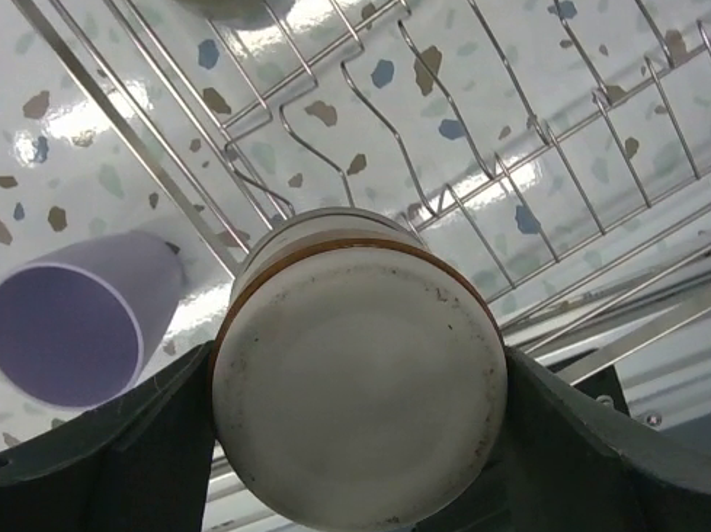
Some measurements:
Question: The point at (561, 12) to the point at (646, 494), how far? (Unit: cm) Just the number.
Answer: 31.5

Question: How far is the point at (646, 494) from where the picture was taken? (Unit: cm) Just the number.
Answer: 6.4

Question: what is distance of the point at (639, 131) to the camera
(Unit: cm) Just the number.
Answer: 33.6

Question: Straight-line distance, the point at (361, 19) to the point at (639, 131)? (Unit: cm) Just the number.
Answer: 17.4

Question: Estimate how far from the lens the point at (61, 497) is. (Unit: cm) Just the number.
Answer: 7.2

